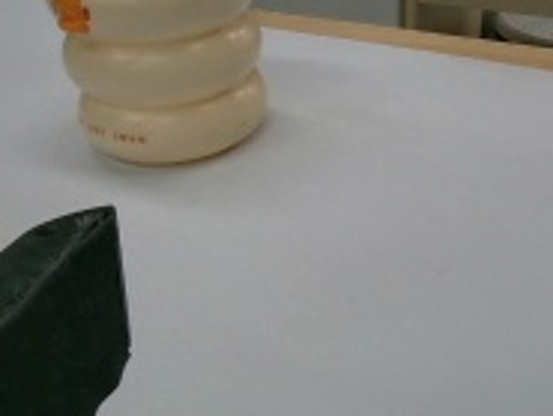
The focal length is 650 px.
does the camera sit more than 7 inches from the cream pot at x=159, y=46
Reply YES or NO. YES.
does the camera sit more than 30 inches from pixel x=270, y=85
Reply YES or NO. NO.
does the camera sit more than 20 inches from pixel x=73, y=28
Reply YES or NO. NO.
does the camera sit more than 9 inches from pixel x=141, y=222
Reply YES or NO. YES.
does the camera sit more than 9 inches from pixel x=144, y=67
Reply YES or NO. YES.
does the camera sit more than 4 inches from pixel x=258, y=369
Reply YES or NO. YES.
